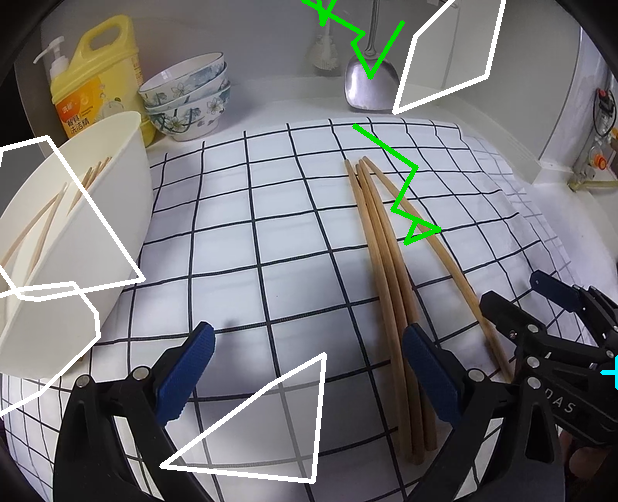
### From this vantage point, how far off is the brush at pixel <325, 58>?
Around 0.27 metres

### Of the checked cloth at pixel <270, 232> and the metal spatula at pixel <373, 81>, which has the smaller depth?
The checked cloth

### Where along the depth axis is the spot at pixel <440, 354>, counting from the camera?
Around 0.08 metres

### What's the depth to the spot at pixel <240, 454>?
Around 0.09 metres

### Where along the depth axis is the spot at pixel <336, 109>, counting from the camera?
Around 0.31 metres

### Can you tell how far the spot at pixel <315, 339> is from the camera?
Around 0.12 metres

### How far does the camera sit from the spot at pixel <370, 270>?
Around 0.15 metres

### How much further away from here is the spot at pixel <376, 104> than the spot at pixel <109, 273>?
Around 0.18 metres

